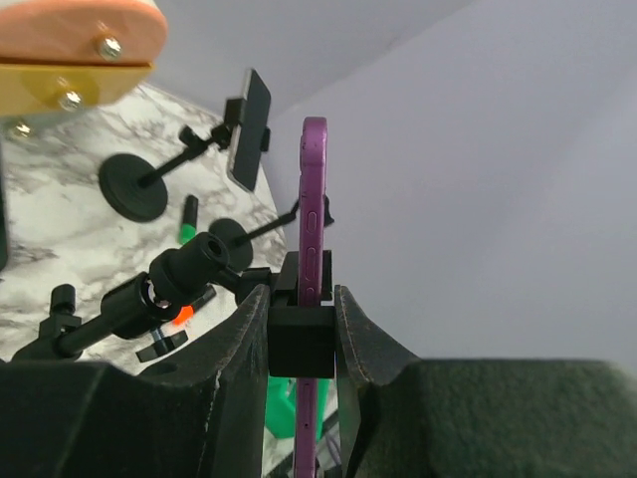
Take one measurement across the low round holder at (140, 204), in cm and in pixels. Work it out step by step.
True span ≈ 10.8 cm
Opposite edges: (110, 156), (154, 219)
Span in the image = √((154 − 110)² + (219 − 156)²) = 77 px
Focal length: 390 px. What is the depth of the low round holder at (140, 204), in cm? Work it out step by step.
Depth = focal length × true span ÷ span in the image = 390 × 10.8 ÷ 77 = 54.7 cm
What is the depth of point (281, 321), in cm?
13.0
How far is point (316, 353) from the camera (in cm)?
13.2
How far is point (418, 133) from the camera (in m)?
0.858
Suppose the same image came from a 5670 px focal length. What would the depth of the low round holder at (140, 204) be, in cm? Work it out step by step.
Depth = focal length × true span ÷ span in the image = 5670 × 10.8 ÷ 77 = 795.3 cm
